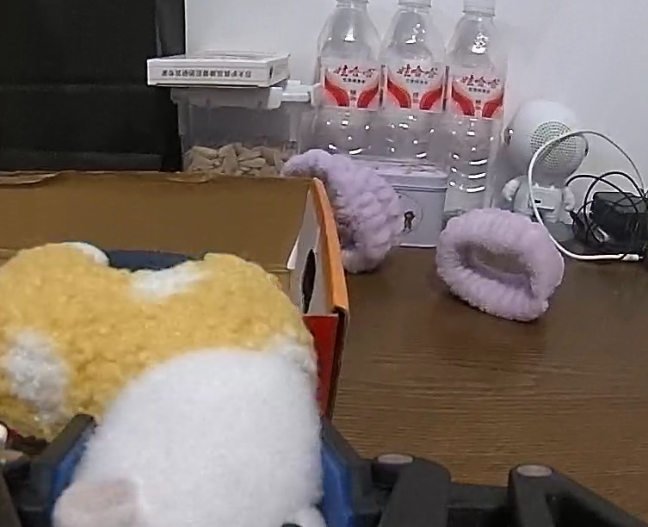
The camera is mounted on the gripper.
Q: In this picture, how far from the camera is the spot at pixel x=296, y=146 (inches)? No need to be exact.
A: The spot at pixel x=296, y=146 sits about 21in away.
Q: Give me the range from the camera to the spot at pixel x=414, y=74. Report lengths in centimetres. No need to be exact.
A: I'd say 59cm.
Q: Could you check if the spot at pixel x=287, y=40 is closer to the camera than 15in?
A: no
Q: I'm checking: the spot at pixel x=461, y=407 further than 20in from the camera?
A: no
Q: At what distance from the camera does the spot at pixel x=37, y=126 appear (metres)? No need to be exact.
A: I'd estimate 0.54m.
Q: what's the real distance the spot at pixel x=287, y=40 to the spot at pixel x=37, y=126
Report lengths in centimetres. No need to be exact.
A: About 26cm.
